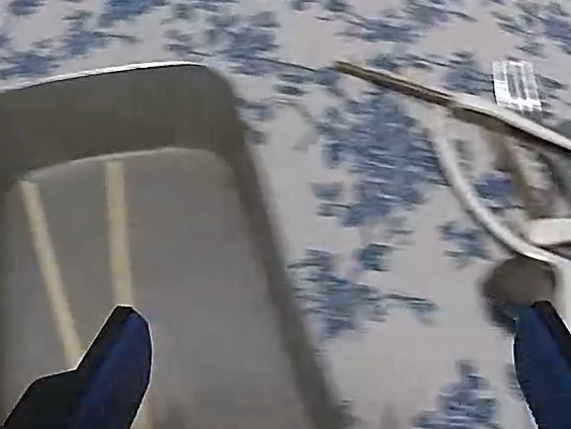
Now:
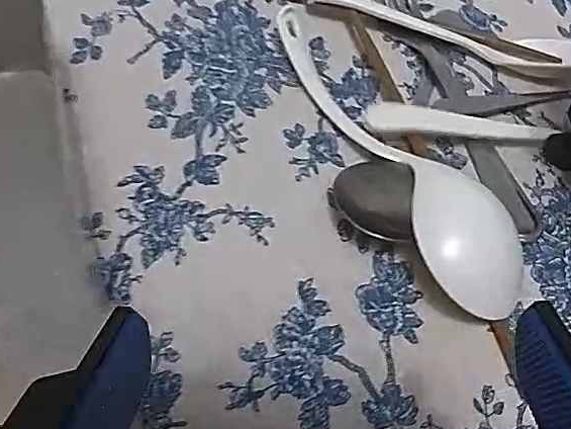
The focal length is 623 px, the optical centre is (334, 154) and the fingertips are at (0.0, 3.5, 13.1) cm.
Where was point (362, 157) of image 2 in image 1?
[508, 254]
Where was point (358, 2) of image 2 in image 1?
[495, 109]
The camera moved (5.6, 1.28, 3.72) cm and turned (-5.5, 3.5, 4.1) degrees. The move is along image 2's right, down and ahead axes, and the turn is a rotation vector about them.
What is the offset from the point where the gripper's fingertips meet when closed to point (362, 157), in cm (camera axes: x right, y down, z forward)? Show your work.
In image 1: (508, 254)
Lens distortion: small
Corrected for the turn = (508, 254) rotated by (5.5, -3.5, -4.1) degrees = (471, 181)
Shift in x = 471 - 362 = 109 px
Pixels from centre = 471 - 334 = 137 px
Depth = (focal length * move right - pixels from centre * move ahead) / shift = (623 * 5.6 - 137 * 3.72) / 109 = (3488.8 - 509.64) / 109 = 2979.16 / 109 = 27.3 cm
Right of the camera = (x - centre x) * depth / focal length = (362 - 334) * 27.3 / 623 = 1.2 cm
Down from the camera = (y - centre y) * depth / focal length = (157 - 154) * 27.3 / 623 = 0.1 cm
From the fingertips = (right, down, depth) - fingertips = (1.2, 0.1, 27.3) - (0.0, 3.5, 13.1) = (1.2, -3.4, 14.2) cm
Between the fingers? no
